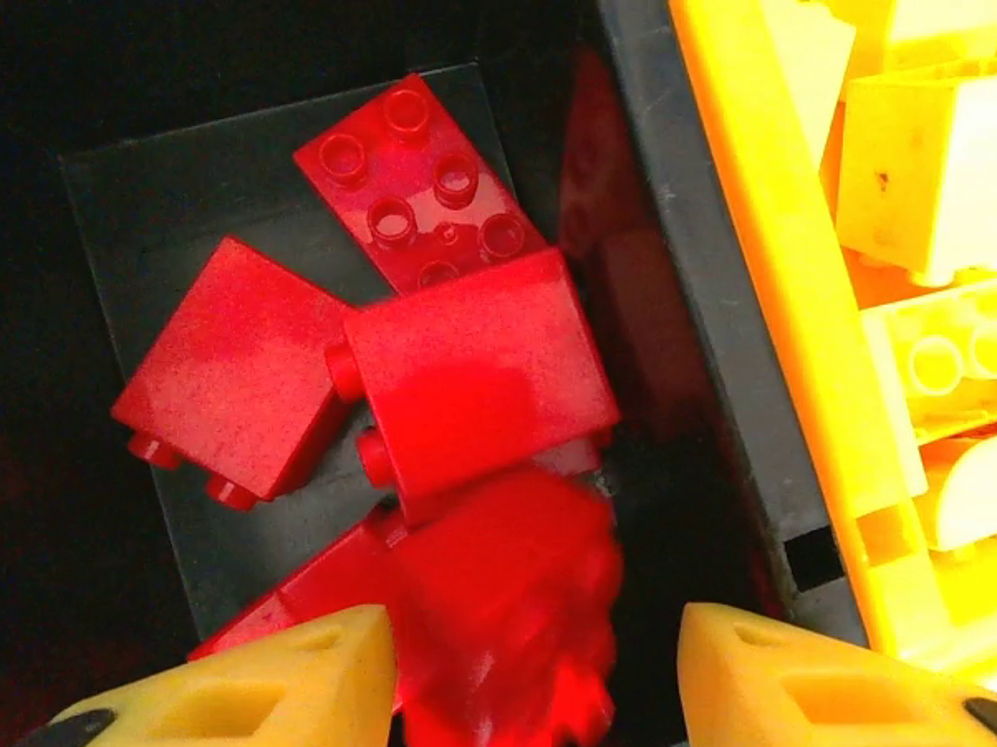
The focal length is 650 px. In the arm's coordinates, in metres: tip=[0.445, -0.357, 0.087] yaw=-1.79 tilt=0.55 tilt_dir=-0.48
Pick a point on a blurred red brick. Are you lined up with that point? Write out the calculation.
Blurred red brick: at (500, 679)
Spot straight below the gripper: (531, 630)
Gap right in the picture ≈ -0.005 m
Gap up in the picture ≈ -0.006 m
Picture right, in the arm's axes = (cos(yaw), sin(yaw)) = (cos(-1.79), sin(-1.79)) = (-0.217, -0.976)
Picture up, in the arm's axes = (-sin(yaw), cos(yaw)) = (0.976, -0.217)
Move = gap right * picture right + gap up * picture up = -0.005 * (-0.217, -0.976) + (-0.006) * (0.976, -0.217) = (-0.005, 0.006) m
Target = tip + move = (0.445, -0.357) + (-0.005, 0.006) = (0.440, -0.351) m
Length of the move = sqrt((-0.005)^2 + 0.006^2) = 0.008 m
Lined up (within 0.02 m)? 0.008 < 0.02, so yes
